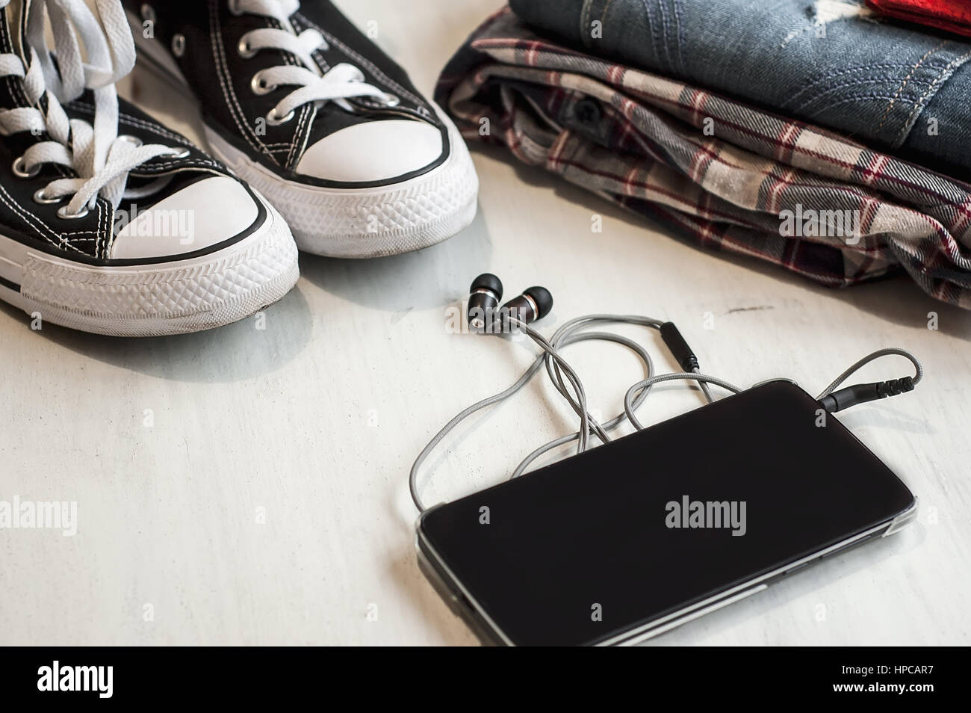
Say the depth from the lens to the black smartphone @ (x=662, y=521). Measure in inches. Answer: 18.8 in.
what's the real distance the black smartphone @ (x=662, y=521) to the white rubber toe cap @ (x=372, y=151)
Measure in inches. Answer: 7.5 in.
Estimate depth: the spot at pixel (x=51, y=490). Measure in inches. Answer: 20.0 in.
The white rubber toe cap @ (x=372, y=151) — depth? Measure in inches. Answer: 21.9 in.
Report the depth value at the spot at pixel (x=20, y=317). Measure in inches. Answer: 22.3 in.
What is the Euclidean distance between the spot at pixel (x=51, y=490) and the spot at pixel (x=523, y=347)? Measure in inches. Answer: 7.3 in.
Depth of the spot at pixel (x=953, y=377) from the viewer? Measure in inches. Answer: 21.5 in.
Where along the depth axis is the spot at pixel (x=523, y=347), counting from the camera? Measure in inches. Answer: 22.1 in.
